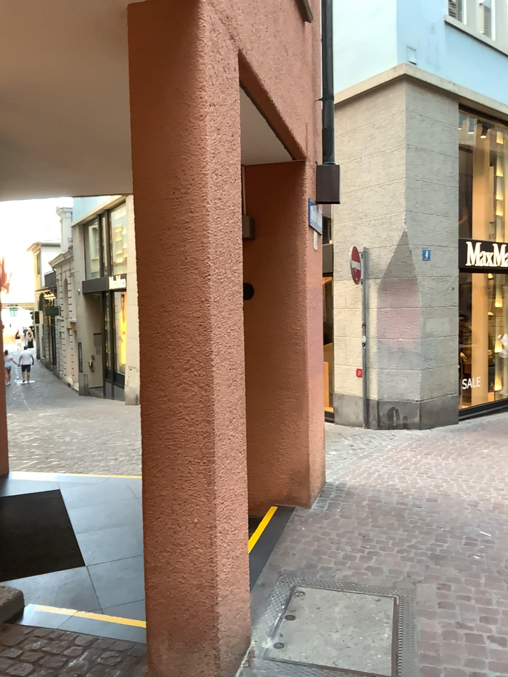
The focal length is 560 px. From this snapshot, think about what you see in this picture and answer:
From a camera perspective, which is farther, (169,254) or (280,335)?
(280,335)

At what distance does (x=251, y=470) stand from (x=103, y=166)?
2.69 metres

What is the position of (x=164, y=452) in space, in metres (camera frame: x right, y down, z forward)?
(-0.33, 0.45, 2.10)

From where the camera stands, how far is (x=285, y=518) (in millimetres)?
4207

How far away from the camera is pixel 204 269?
2141mm

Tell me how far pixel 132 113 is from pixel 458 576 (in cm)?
301

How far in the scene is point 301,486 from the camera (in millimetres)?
4523

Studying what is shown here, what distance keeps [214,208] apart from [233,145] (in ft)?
0.95

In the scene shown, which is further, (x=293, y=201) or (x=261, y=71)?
(x=293, y=201)

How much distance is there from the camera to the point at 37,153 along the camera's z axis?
3971mm

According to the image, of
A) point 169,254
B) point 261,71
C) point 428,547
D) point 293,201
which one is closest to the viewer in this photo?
point 169,254

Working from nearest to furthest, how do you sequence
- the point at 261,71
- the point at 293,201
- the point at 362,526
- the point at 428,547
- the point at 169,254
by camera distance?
the point at 169,254
the point at 261,71
the point at 428,547
the point at 362,526
the point at 293,201

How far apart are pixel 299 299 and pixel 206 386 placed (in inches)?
92.6

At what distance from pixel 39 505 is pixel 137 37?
154 inches

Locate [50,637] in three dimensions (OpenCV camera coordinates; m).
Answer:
(-0.94, 1.42, 2.62)

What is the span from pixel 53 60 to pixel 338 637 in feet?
9.57

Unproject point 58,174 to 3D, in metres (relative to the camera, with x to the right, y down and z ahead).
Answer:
(-1.56, -1.25, 4.52)

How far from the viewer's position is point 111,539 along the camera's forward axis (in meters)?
4.12

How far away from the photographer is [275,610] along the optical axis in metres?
2.87

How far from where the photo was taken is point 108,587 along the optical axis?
3439 millimetres

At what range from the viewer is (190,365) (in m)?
2.10

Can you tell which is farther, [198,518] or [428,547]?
[428,547]

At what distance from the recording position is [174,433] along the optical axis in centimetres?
209
